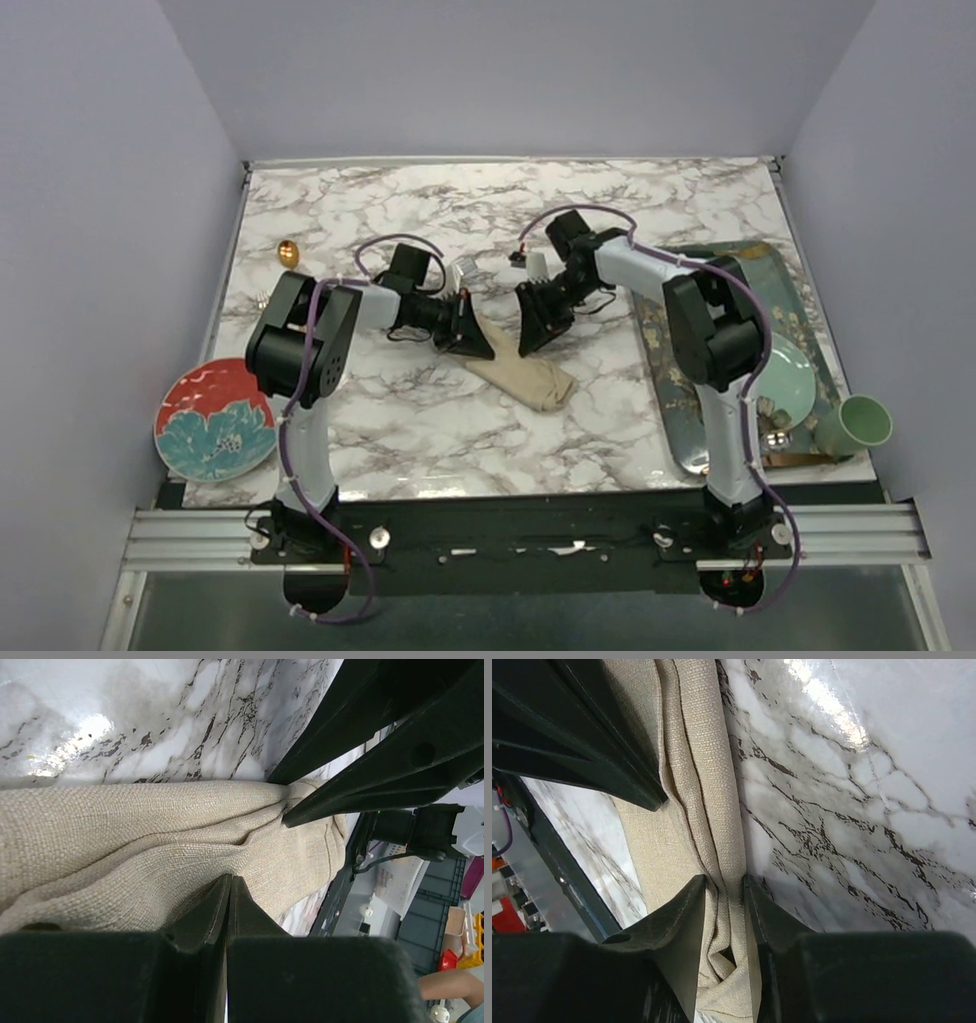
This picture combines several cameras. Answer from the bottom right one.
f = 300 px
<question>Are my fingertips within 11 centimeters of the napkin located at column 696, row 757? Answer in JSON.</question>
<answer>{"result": true}</answer>
